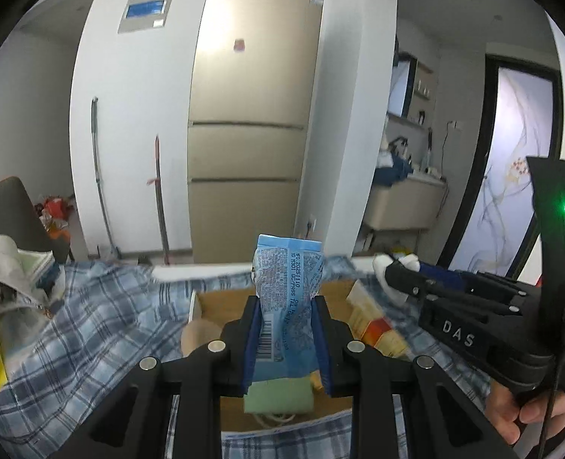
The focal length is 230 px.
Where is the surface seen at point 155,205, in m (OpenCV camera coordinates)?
(-0.856, -0.172, 1.390)

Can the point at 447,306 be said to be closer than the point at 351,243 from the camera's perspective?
Yes

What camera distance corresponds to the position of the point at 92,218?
1.244 metres

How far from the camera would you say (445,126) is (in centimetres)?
155.6

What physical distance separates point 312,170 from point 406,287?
1454mm

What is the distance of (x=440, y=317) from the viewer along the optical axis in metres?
0.091

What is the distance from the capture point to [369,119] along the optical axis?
110.3 cm

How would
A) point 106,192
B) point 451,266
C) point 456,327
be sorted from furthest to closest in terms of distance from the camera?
point 451,266
point 106,192
point 456,327

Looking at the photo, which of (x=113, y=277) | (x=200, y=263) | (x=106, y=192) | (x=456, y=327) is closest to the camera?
(x=456, y=327)

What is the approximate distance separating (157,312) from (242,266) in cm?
17.7

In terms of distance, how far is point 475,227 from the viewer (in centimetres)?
142.5

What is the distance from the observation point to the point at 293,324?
114 millimetres

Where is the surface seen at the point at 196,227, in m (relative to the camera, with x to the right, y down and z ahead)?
(-0.400, -0.014, 1.033)

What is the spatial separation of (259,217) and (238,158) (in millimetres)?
301

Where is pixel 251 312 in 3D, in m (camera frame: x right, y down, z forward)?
(-0.014, 0.037, 0.100)

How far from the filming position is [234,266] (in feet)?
1.336

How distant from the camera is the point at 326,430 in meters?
0.164

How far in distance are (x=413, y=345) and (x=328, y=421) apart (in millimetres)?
181

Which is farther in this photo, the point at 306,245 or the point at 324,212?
the point at 324,212

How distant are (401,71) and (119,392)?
7.431 feet

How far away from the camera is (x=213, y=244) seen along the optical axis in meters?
1.099

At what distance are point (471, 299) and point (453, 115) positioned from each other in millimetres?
2228
